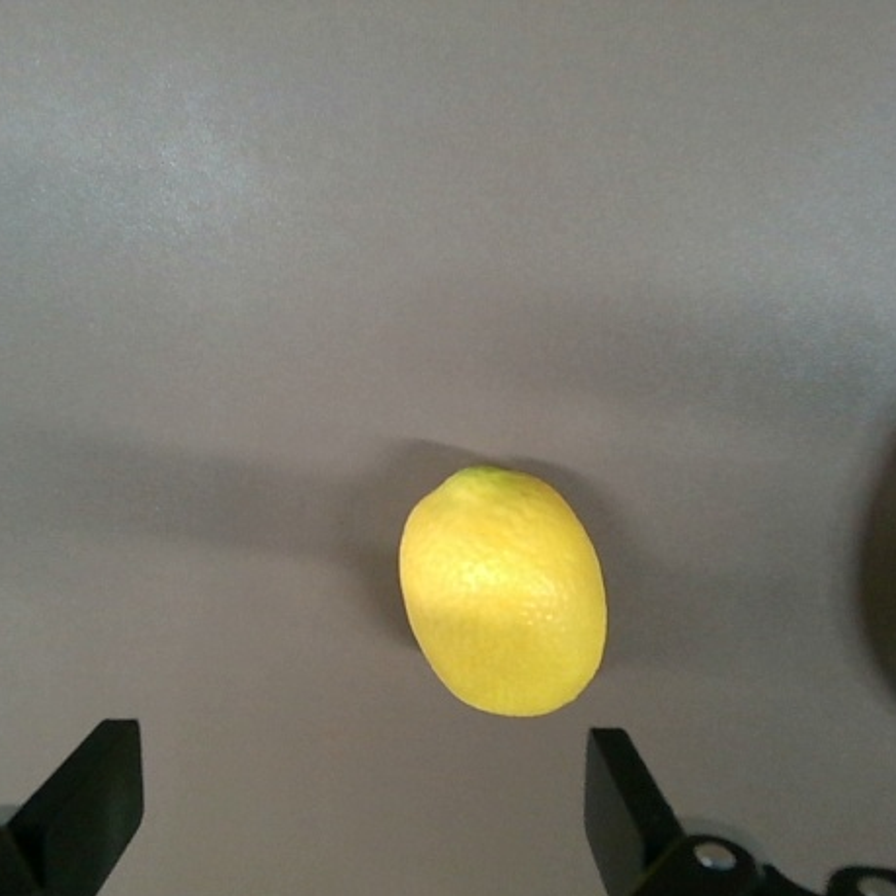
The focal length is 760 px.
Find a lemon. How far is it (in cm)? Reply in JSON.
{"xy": [504, 590], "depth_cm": 21.5}
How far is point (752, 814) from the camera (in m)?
0.30
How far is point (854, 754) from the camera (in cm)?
29.1
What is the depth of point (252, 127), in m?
0.24
